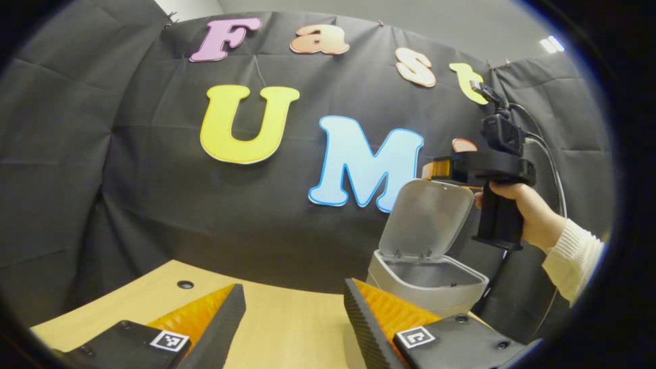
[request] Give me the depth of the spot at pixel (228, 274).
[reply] The spot at pixel (228, 274) sits about 62.0 centimetres away.
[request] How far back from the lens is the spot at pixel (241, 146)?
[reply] 62.8 centimetres or so.
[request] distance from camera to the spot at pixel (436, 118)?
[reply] 72.3 centimetres, roughly.
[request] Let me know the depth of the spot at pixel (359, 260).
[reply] About 67.4 centimetres.
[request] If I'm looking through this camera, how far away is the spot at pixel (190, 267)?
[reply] I'd say 59.3 centimetres.
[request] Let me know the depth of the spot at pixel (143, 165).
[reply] The spot at pixel (143, 165) sits about 57.9 centimetres away.
